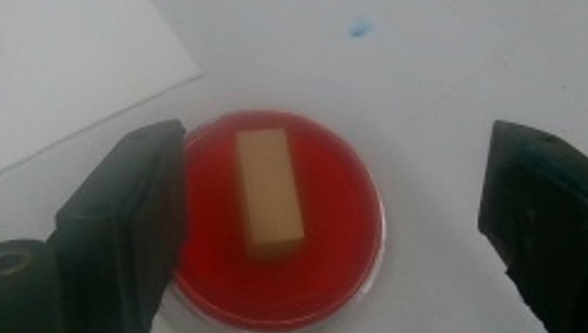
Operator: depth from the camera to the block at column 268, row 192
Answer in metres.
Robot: 0.157m.
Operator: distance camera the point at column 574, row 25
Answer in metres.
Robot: 0.255m.
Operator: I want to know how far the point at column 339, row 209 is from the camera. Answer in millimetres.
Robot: 182mm.
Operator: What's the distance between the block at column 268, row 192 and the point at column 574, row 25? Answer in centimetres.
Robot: 19.0cm.
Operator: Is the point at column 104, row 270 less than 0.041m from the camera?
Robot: No.
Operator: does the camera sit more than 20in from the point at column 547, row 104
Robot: No.
